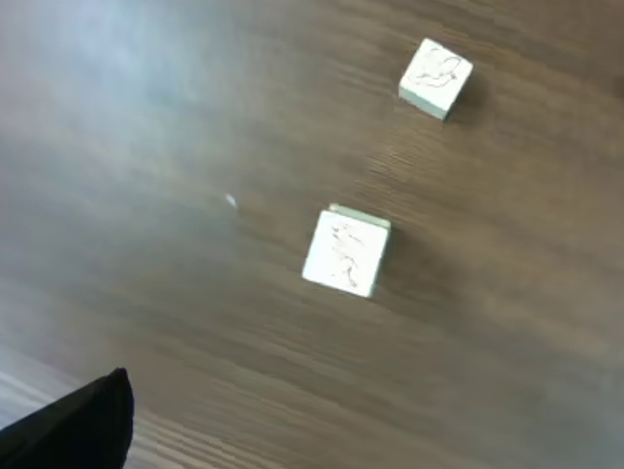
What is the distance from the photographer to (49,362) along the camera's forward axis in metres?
0.346

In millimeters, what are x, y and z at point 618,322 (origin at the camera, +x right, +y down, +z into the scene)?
(183, 53, 294)

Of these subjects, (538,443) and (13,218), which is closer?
(538,443)

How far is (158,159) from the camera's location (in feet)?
1.091

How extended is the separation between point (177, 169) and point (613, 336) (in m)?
0.281

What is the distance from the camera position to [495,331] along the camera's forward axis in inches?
12.02

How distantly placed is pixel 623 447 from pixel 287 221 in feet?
0.798

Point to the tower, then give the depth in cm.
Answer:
(347, 252), 22.7 cm

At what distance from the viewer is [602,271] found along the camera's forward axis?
0.295 m

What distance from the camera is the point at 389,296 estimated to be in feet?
1.031

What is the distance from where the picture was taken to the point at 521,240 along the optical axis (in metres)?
0.301

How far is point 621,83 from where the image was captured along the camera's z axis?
0.948 ft

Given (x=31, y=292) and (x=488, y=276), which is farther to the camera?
(x=31, y=292)

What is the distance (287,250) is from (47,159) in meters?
0.157

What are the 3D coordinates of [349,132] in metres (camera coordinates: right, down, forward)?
(0.023, -0.061, 0.314)

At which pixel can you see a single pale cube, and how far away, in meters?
(436, 78), 0.276 meters

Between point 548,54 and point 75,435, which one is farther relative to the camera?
point 548,54

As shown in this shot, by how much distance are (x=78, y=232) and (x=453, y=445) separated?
260mm

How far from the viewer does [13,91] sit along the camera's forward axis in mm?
345
